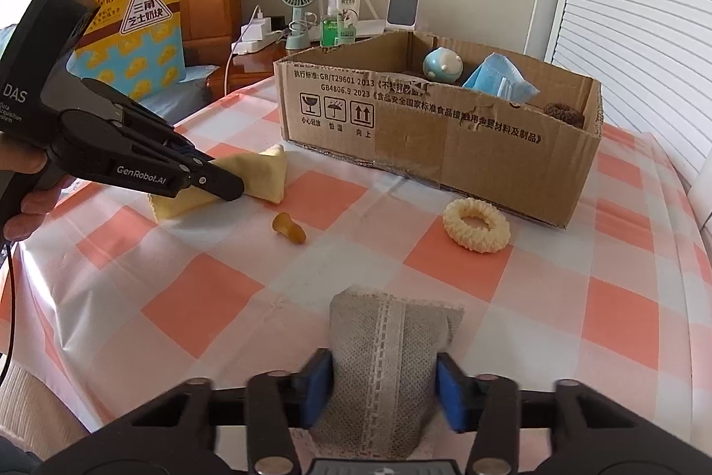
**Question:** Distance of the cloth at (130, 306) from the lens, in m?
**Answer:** Close to 0.176 metres.

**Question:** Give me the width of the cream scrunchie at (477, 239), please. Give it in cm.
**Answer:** 4.5 centimetres wide.

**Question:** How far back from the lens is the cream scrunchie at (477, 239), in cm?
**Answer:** Depth: 21.7 centimetres.

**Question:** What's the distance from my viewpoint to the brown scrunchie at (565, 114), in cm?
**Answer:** The brown scrunchie at (565, 114) sits about 35.1 centimetres away.

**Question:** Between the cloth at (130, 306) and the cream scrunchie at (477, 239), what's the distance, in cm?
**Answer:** Looks like 21.0 centimetres.

